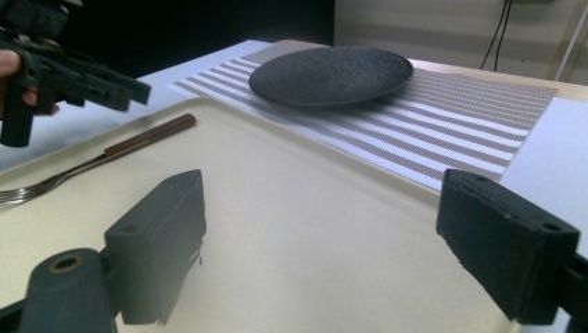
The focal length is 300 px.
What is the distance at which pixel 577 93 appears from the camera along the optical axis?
35.2 cm

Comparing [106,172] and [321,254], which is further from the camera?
[106,172]

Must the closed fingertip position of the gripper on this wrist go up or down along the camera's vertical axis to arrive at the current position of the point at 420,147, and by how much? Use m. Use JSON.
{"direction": "up", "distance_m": 0.023}

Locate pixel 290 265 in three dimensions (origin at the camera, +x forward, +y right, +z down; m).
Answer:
(0.182, -0.002, 0.060)

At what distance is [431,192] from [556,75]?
4.544 feet

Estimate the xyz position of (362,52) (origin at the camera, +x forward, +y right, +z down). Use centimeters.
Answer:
(44.4, 10.2, -16.8)

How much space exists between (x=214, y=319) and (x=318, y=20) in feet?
4.301

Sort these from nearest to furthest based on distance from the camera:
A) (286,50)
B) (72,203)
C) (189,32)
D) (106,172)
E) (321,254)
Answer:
(321,254)
(72,203)
(106,172)
(286,50)
(189,32)

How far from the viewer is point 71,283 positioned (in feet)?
0.179

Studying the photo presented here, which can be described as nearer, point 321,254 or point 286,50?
point 321,254

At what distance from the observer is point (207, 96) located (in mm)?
418

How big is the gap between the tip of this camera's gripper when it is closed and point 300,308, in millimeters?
84

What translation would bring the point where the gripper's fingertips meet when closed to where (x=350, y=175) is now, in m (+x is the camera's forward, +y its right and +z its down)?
(0.131, 0.037, 0.001)

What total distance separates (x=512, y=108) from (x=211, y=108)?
0.334 meters

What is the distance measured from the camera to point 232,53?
57.4cm

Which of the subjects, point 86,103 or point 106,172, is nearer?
point 106,172

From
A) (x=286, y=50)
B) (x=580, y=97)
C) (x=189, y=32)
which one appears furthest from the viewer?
(x=189, y=32)

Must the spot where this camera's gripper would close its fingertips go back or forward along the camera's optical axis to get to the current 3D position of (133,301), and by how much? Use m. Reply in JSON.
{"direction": "back", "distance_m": 0.044}

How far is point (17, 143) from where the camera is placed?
29.4 cm

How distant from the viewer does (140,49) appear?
2.413 feet

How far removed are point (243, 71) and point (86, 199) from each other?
0.306 m

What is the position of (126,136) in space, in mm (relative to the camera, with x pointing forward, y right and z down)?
(340, -189, -33)

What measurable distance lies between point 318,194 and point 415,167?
86mm

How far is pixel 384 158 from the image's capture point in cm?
26.0

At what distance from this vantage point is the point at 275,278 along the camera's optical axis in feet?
0.578

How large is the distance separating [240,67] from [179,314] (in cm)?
41.9

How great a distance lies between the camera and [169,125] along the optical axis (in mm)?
330
